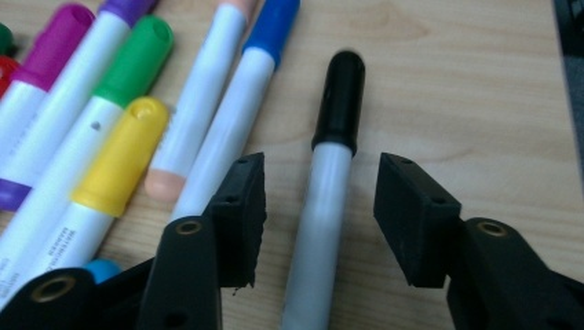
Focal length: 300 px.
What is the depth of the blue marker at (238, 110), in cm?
11.5
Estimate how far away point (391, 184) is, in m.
0.08
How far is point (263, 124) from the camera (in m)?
0.13
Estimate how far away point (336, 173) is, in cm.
10.5
